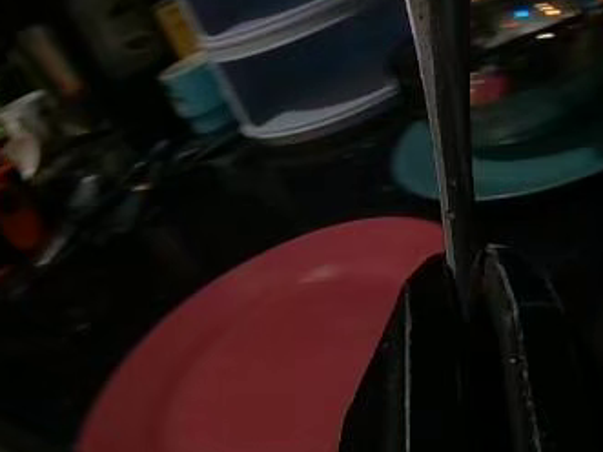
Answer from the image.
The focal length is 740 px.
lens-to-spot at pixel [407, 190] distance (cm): 50.1
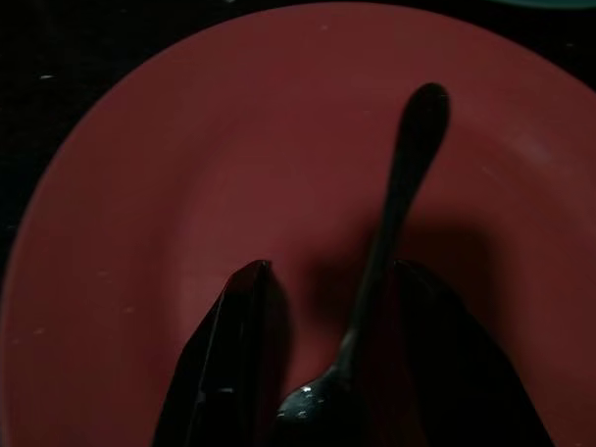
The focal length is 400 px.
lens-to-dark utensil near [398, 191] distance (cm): 13.5
